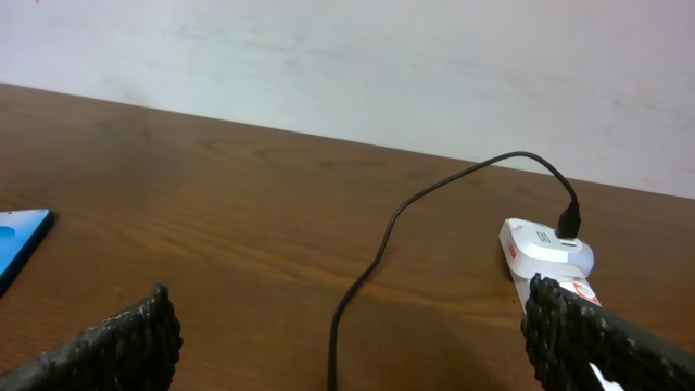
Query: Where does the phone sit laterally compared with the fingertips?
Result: Left 319 mm.
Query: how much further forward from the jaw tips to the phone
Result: 229 mm.
